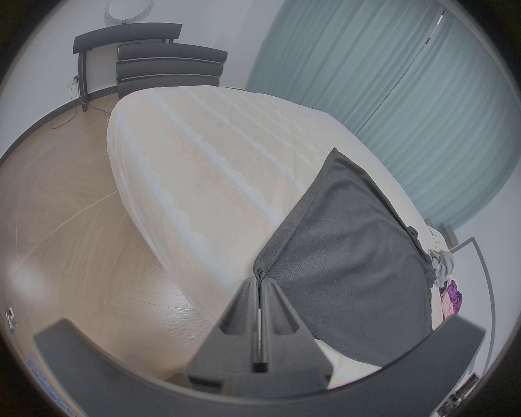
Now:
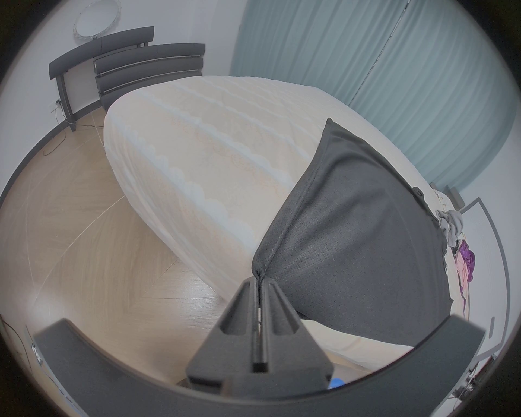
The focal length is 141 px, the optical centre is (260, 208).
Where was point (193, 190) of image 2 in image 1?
[180, 218]
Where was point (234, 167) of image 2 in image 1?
[226, 199]
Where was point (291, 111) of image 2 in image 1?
[297, 138]
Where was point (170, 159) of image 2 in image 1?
[162, 178]
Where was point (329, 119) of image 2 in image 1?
[334, 148]
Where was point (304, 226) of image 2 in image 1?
[287, 274]
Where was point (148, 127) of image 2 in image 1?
[147, 136]
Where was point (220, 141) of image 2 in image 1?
[217, 167]
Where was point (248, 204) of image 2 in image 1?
[233, 244]
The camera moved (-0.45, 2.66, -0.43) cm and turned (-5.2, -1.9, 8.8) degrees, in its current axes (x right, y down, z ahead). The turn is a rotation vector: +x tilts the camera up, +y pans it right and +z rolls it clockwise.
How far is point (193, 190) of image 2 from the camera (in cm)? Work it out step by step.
In image 1: (180, 218)
Lens distortion: too large to triangulate
Depth by eye: about 12.7 cm
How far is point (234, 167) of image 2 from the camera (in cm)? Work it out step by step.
In image 1: (226, 199)
Lens distortion: small
Without the rotation = (226, 199) rotated by (5.2, 1.9, -8.8) degrees = (229, 191)
Parallax in y = 191 - 167 = 24 px
Pixels from centre = 191 - 208 = -17 px
Depth = (focal length * move down - pixels from centre * move ahead) / parallax = (141 * 2.66 - (-17) * (-0.43)) / 24 = (375.06 - 7.31) / 24 = 367.75 / 24 = 15.3 cm
